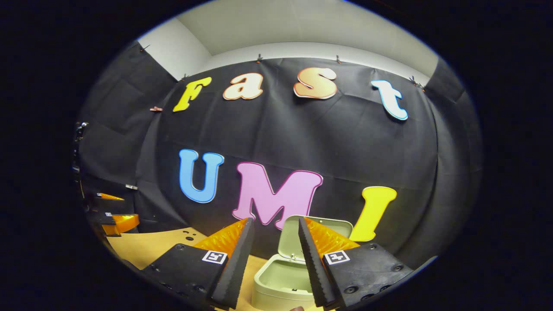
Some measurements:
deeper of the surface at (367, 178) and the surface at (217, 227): surface at (217, 227)
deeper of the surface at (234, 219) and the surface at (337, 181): surface at (234, 219)
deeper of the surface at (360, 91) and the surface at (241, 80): surface at (241, 80)
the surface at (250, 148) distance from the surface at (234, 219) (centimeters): 36.7
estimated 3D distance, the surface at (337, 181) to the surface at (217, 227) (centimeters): 63.4
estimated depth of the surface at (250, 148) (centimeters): 55.8
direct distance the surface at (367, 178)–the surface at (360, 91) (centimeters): 43.3
